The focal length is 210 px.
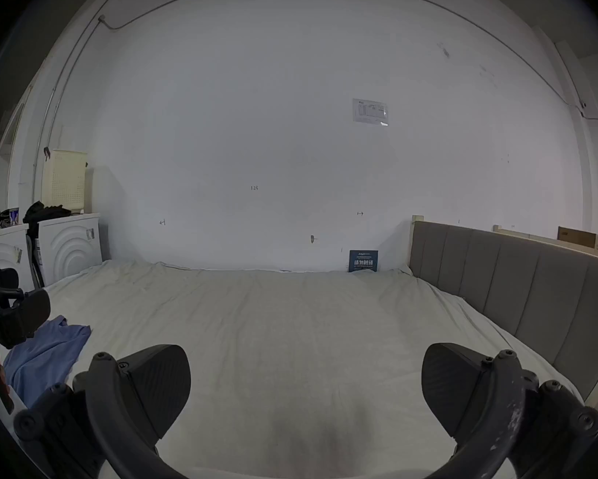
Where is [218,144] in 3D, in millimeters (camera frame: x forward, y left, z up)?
(1113, 486, 572)

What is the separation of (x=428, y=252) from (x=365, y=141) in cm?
71.8

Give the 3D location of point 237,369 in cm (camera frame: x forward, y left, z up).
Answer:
(38.2, 13.8, -28.1)

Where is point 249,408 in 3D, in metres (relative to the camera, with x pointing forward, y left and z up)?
(0.284, 0.094, -0.301)

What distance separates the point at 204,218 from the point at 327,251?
2.522 ft

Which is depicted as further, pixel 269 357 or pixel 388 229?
pixel 388 229

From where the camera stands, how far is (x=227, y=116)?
1086 millimetres

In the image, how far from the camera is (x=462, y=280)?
23.99 inches

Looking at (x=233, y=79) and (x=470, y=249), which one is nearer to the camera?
(x=470, y=249)

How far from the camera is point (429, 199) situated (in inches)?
44.65

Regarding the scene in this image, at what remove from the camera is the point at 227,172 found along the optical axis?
113.8 cm

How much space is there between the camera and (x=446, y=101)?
3.356ft

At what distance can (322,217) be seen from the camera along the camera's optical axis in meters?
1.167

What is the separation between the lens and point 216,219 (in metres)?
1.177

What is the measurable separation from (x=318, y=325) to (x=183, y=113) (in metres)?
1.457

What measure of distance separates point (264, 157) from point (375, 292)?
0.919 meters

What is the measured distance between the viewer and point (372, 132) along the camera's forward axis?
3.570ft

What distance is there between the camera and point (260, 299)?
2.475ft

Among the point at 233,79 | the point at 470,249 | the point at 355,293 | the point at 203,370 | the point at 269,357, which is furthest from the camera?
the point at 233,79

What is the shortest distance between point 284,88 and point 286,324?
126.9cm

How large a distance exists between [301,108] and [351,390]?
130.9 centimetres

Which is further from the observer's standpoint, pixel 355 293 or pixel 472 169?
pixel 472 169

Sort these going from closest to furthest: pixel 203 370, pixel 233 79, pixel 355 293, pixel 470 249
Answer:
pixel 203 370
pixel 470 249
pixel 355 293
pixel 233 79
